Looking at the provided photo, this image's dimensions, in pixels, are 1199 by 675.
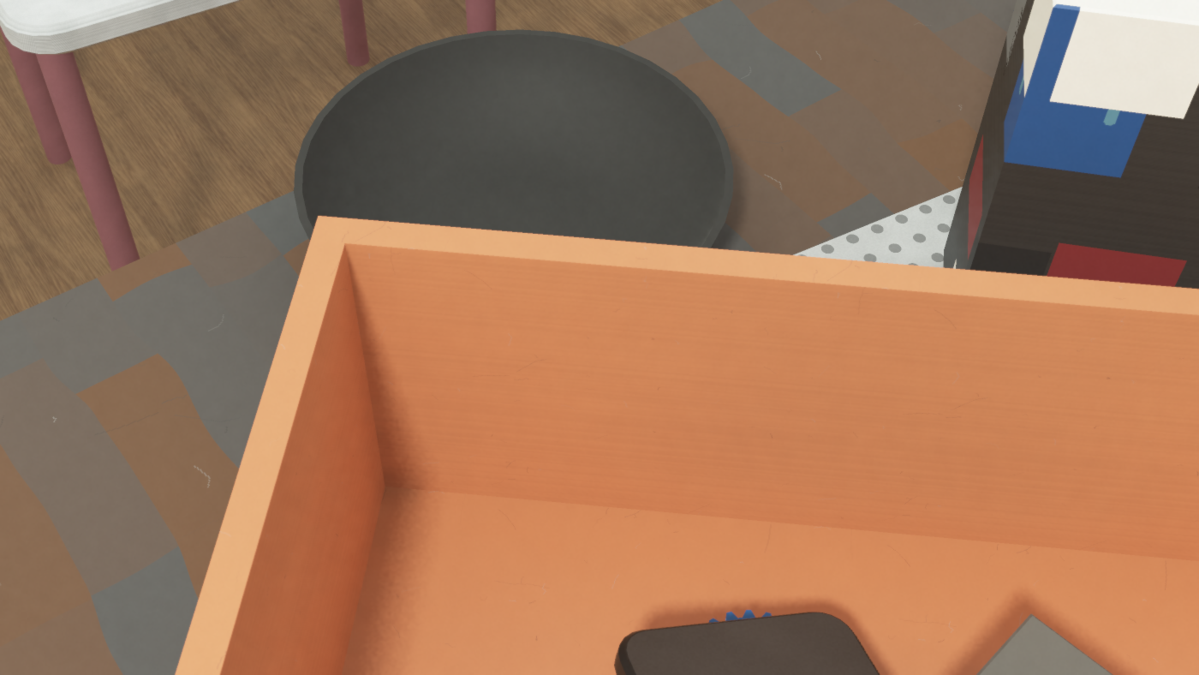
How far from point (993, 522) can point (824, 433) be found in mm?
71

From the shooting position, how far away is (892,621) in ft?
1.49

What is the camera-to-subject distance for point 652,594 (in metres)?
0.46

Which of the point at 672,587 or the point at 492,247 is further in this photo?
the point at 672,587

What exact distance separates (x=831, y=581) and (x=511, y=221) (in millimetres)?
192

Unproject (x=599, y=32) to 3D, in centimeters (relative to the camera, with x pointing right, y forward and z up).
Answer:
(-0.1, 187.8, 39.4)

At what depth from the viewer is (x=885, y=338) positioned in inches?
15.87

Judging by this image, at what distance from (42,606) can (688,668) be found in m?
0.21

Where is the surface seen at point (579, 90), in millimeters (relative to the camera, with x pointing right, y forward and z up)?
(-8, 587, 100)

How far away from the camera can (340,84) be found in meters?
1.80

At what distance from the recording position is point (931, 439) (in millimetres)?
436

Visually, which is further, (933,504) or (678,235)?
(678,235)

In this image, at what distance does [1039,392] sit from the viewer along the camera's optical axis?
16.32 inches

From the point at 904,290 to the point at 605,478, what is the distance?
0.13m

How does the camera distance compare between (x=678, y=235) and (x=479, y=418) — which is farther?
(x=678, y=235)

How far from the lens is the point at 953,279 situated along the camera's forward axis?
0.39 meters

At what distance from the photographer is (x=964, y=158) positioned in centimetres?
59.9
